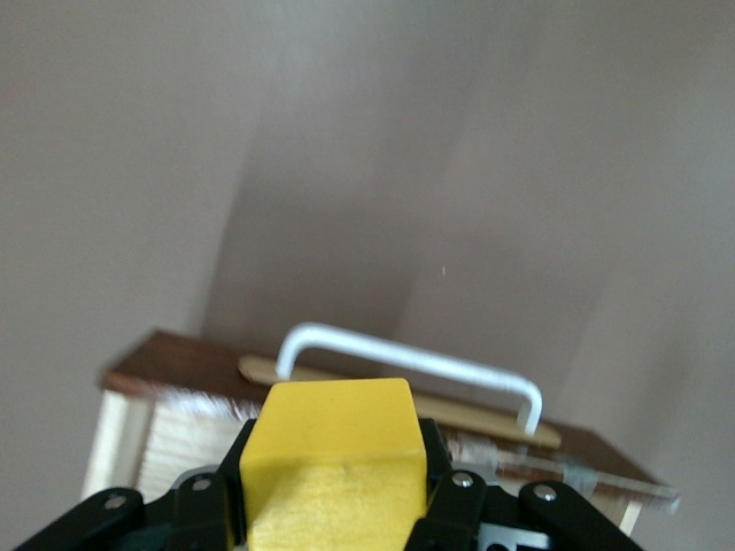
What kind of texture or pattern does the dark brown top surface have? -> It looks like dark stained wood with a glossy sheen along its edge.
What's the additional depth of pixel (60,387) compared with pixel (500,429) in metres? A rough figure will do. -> 0.12 m
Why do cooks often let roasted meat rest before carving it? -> Resting helps the meat hold on to its juices when it is cut.
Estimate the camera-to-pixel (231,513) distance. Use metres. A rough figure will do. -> 0.12 m
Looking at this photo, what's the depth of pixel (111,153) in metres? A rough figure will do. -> 0.35 m
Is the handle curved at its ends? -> Yes, the handle bends at both ends.
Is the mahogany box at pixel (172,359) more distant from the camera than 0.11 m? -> yes
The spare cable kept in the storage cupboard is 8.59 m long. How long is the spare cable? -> The spare cable is 8.59 m long.
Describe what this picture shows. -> A robot gripper's black fingers are around a yellow block in front of a wooden box-like object with a dark top and a white handle, against a plain greyish surface.
